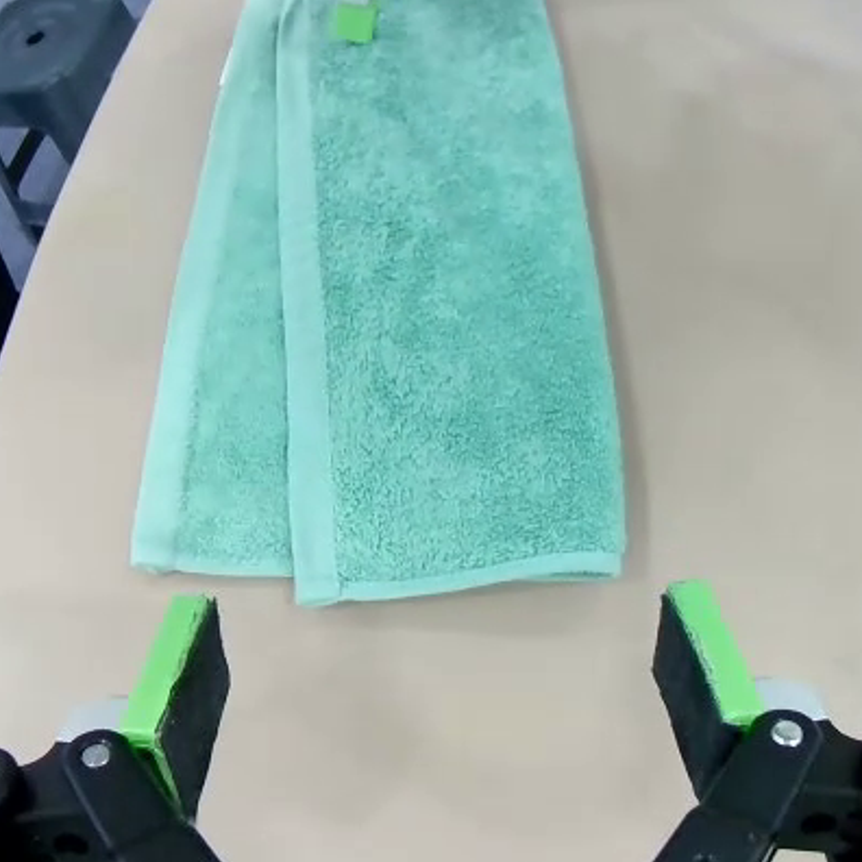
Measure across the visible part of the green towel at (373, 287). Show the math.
Actual size ≈ 19.6 cm
Edge pixels: (172, 308), (592, 266)
Size in pixels = sqrt((592 - 172)^2 + (308 - 266)^2) = 422 px
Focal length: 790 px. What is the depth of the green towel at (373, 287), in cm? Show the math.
Depth = focal length * actual size / size in pixels = 790 * 19.6 / 422 = 36.7 cm
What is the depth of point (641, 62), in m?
0.413
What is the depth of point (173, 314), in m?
0.355
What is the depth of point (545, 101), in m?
0.399
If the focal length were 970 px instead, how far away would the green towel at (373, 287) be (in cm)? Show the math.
Depth = focal length * actual size / size in pixels = 970 * 19.6 / 422 = 45.1 cm
